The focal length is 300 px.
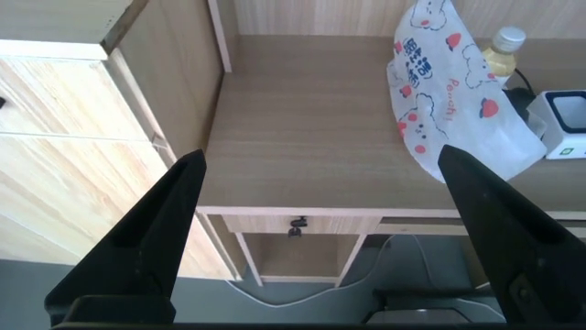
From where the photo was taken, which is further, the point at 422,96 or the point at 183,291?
the point at 183,291

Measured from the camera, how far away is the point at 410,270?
1.109 metres

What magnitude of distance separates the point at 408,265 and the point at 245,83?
89.4 cm

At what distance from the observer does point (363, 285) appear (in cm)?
107.8

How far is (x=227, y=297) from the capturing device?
3.470 ft

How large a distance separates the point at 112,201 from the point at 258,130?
0.996ft

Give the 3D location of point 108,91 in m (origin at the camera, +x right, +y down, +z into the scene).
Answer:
(-0.201, -0.088, 0.328)

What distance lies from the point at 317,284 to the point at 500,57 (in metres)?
0.878

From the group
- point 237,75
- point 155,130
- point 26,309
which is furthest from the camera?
point 26,309

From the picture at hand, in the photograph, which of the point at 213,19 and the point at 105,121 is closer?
the point at 105,121

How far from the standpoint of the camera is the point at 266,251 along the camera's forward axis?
1.031m

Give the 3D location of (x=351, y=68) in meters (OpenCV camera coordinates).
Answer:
(0.128, -0.226, 0.662)

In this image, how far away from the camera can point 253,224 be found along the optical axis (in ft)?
1.831

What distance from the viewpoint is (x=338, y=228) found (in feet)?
1.878

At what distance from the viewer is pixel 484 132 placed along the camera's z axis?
0.436m

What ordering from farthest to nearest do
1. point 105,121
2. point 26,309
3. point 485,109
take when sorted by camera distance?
1. point 26,309
2. point 485,109
3. point 105,121

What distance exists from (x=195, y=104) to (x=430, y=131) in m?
0.398

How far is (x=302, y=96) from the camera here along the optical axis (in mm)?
610

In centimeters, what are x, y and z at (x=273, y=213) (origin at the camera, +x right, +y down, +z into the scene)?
(-3.0, 6.6, 48.0)

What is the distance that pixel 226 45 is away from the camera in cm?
60.1

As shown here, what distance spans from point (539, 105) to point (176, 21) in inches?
24.47

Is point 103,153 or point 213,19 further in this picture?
point 213,19

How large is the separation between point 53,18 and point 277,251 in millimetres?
871
